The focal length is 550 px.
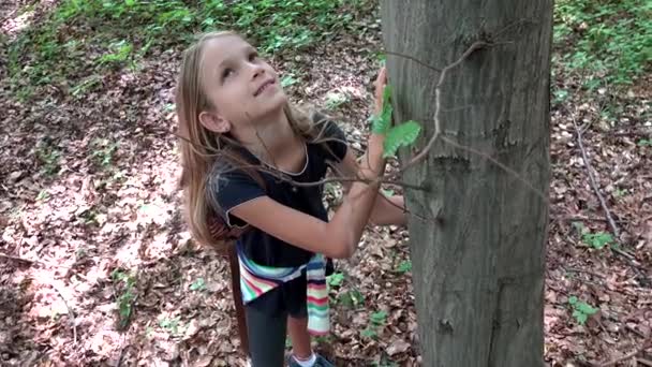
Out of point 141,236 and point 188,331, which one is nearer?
point 188,331

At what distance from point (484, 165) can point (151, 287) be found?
9.16 feet

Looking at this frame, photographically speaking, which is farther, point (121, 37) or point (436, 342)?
point (121, 37)

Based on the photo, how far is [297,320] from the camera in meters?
2.44

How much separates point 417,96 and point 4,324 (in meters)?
3.25

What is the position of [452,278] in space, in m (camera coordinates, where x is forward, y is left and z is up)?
(1.35, -0.31, -0.23)

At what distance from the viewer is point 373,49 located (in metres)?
5.29

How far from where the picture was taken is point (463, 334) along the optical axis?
1439 millimetres

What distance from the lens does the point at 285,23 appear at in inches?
230

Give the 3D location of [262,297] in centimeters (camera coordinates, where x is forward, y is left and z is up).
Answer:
(210, 24, -43)

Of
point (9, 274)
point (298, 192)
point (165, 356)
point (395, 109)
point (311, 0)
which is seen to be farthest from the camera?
point (311, 0)

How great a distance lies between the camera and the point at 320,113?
2002 mm

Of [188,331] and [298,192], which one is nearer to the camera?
[298,192]

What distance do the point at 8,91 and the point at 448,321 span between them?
6089mm

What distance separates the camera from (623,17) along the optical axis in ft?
16.3

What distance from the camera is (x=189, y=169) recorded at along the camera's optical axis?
188 centimetres

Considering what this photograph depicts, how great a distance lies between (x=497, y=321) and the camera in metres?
1.41

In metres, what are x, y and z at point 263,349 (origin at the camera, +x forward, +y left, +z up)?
(2.23, 0.25, -0.67)

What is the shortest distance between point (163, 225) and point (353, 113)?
170cm

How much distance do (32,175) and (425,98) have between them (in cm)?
443

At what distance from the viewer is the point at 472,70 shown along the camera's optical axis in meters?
1.07

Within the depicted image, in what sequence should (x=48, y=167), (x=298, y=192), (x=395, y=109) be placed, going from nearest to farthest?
(x=395, y=109)
(x=298, y=192)
(x=48, y=167)

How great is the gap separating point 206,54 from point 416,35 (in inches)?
31.5
